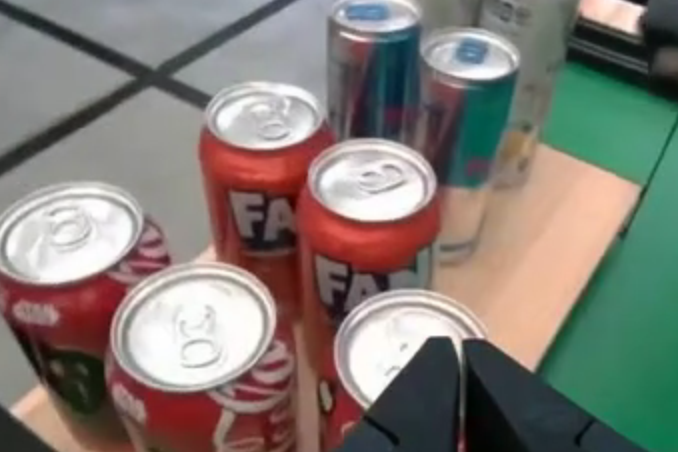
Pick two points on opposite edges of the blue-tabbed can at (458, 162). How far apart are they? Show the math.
Physical size ~ 13.9 cm
Edge pixels: (447, 261), (473, 29)
Size in the image = sqrt((473 - 447)**2 + (261 - 29)**2) = 233 px
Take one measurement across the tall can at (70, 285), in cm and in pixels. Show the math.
Physical size ~ 8.8 cm
Edge pixels: (48, 393), (93, 182)
Size in the image = sqrt((93 - 48)**2 + (393 - 182)**2) = 216 px
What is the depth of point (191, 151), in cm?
168.9
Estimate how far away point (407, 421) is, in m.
0.07
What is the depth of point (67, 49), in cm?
198.0
